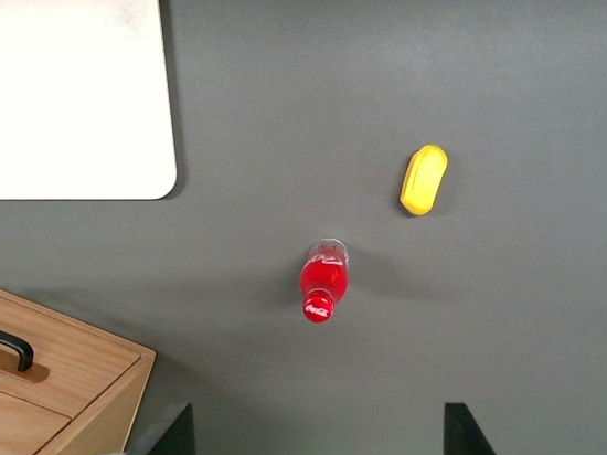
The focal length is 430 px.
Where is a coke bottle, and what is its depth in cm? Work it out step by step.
Location: (325, 275)
Edge pixels: (300, 281), (347, 281)
Size in the image = 347 - 300 = 47 px
True size ≈ 5.0 cm
Depth = focal length * true size / size in the image = 430 * 5.0 / 47 = 45.7 cm
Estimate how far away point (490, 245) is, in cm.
55.2
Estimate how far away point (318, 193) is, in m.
0.537
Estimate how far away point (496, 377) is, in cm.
60.6
